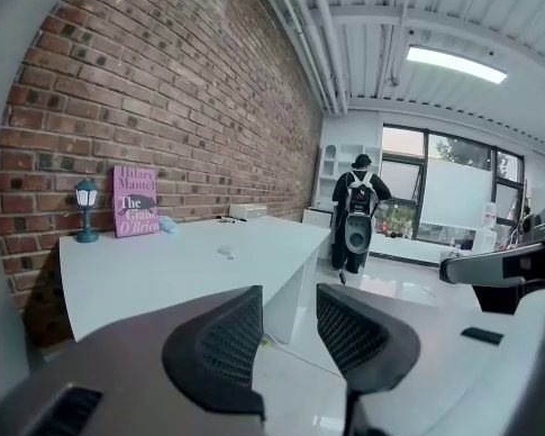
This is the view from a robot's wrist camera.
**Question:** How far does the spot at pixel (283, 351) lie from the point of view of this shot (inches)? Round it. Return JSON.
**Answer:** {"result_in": 36}

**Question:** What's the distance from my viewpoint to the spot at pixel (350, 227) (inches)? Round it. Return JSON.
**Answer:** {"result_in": 68}

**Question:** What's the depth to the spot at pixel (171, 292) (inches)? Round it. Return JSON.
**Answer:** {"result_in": 12}

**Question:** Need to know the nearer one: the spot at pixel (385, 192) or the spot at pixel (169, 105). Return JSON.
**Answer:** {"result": "spot at pixel (169, 105)"}

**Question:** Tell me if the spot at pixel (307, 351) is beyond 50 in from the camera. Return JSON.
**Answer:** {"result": false}

